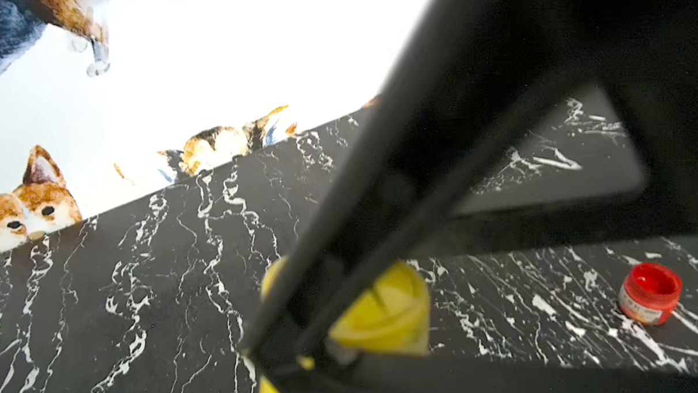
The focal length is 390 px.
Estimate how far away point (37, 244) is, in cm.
52.8
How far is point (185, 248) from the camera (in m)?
0.464
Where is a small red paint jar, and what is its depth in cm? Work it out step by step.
Location: (654, 286)
Edges: (637, 320), (664, 266)
Apparent size = sqrt((664 - 637)^2 + (320 - 266)^2) = 60 px
Physical size ≈ 4.3 cm
Distance = focal length * physical size / apparent size = 390 * 4.3 / 60 = 27.9 cm
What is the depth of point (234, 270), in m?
0.420
